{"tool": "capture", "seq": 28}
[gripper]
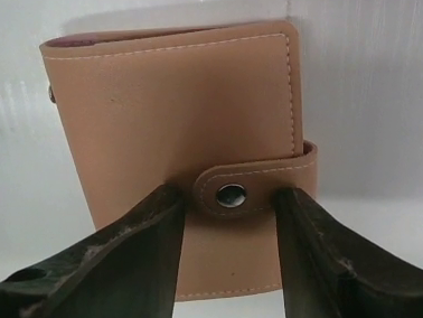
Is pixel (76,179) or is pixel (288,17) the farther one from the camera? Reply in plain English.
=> Between pixel (76,179) and pixel (288,17), the one lying at greater depth is pixel (76,179).
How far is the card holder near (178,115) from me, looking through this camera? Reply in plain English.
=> In this image, the depth of the card holder near (178,115) is roughly 133 mm.
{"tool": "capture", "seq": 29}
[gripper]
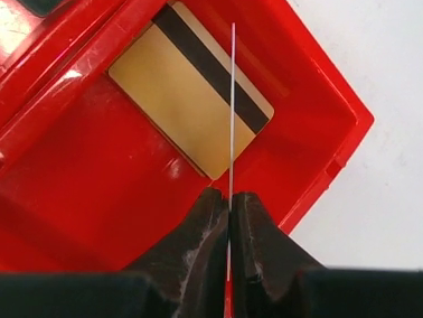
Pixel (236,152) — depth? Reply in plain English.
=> Measured from the camera, pixel (236,152) is 251 mm away.
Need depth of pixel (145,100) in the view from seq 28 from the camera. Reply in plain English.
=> The image puts pixel (145,100) in the view from seq 28 at a depth of 131 mm.
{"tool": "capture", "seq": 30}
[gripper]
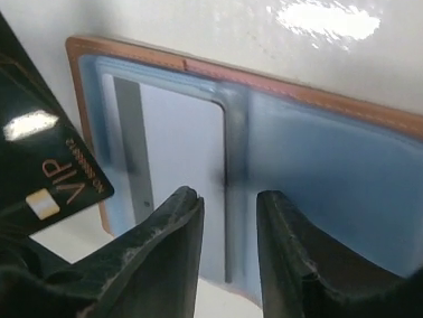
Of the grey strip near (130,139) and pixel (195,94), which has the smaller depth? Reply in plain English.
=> Of the grey strip near (130,139) and pixel (195,94), nearest the camera position is pixel (195,94).
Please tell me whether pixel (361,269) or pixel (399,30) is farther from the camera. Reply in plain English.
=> Seen from the camera, of pixel (361,269) and pixel (399,30) the further one is pixel (399,30).
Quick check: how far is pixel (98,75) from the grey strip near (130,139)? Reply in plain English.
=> The actual distance between pixel (98,75) and the grey strip near (130,139) is close to 28 mm.
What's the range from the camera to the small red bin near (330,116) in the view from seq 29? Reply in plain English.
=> From the lens, the small red bin near (330,116) in the view from seq 29 is about 214 mm away.
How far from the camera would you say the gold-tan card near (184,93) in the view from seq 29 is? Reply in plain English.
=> The depth of the gold-tan card near (184,93) in the view from seq 29 is 232 mm.
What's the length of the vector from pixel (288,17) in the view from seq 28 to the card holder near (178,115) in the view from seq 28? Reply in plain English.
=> Going straight from pixel (288,17) in the view from seq 28 to the card holder near (178,115) in the view from seq 28 covers 46 mm.
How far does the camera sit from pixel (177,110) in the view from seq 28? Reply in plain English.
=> Seen from the camera, pixel (177,110) in the view from seq 28 lies at a depth of 132 mm.
